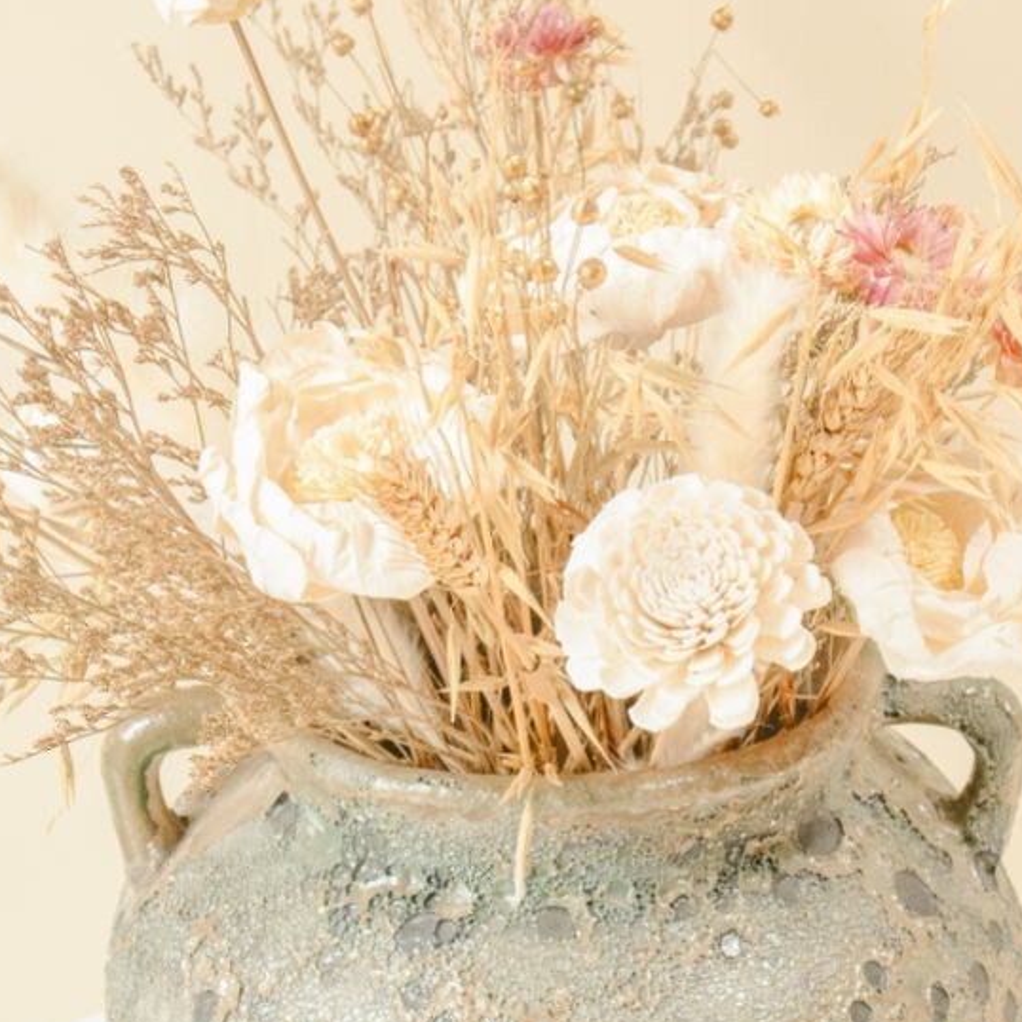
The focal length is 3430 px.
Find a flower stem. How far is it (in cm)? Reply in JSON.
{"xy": [297, 164], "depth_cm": 78.5}
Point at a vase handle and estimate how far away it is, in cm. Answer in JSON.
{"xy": [141, 768], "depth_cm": 91.0}
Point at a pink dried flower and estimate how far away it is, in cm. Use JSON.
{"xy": [899, 253], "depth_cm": 77.0}
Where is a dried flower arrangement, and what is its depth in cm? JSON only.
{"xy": [430, 365], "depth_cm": 77.0}
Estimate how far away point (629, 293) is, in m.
0.793
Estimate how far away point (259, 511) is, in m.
0.762
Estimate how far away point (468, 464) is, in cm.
77.4
